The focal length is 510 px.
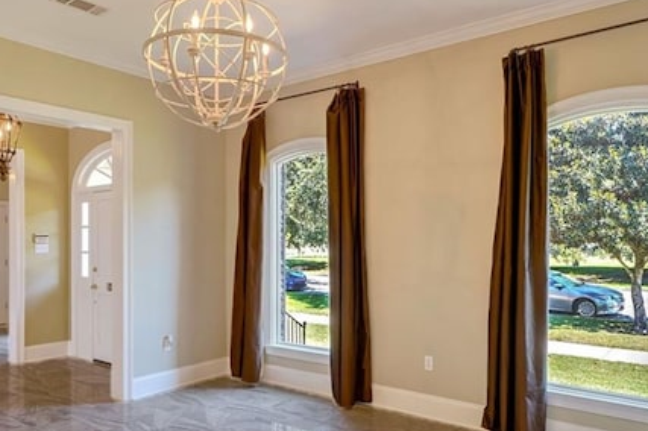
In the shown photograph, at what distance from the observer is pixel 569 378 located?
366 cm

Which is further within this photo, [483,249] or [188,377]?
[188,377]

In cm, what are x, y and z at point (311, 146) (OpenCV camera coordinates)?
(-12, -67, 499)

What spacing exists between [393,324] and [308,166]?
5.96 feet

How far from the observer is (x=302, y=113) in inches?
200

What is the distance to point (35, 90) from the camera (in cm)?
412

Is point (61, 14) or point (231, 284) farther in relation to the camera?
point (231, 284)

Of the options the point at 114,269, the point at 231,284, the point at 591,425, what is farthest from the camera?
the point at 231,284

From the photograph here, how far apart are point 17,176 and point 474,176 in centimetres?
541

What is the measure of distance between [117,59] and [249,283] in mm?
2428

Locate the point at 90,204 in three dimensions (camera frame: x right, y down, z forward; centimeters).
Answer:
(-299, -14, 643)

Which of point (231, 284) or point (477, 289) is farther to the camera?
point (231, 284)

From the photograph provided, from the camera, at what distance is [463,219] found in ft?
13.3

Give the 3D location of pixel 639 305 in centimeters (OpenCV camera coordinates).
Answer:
(216, 62, 348)

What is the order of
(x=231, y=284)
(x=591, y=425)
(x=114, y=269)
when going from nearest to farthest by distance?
(x=591, y=425) → (x=114, y=269) → (x=231, y=284)

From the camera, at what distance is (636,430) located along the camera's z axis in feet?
10.8

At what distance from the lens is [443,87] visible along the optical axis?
13.8ft

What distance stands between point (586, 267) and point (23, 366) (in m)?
6.05

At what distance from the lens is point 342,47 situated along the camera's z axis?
14.6 ft

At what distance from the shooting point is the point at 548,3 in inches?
144

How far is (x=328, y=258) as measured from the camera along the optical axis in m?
4.72

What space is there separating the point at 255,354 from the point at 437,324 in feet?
6.49

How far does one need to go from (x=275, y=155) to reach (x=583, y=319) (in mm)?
3187
